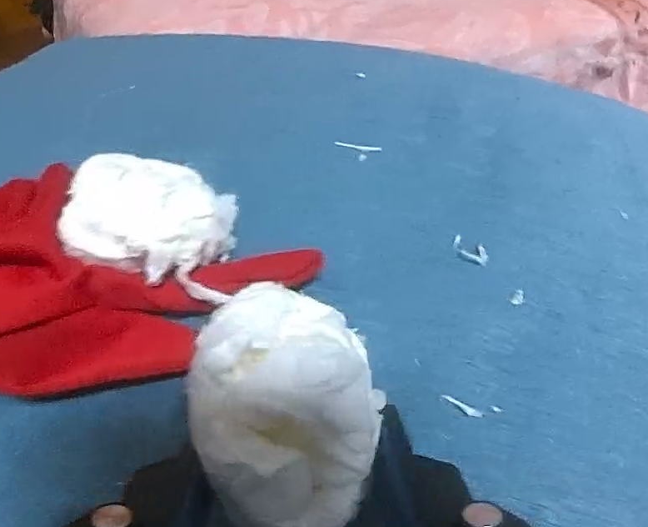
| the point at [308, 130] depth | 9 in |
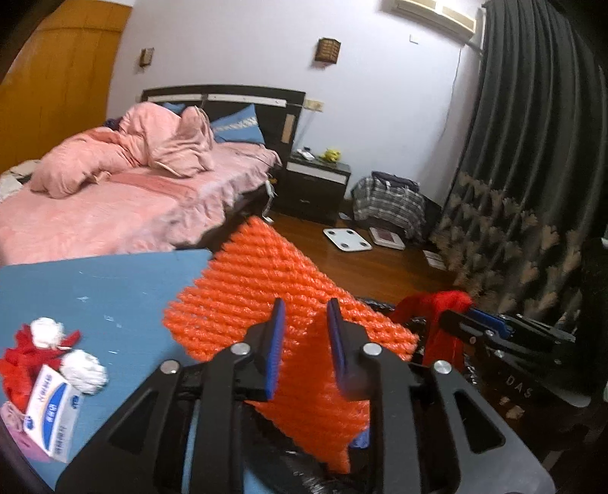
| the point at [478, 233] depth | 50 in |
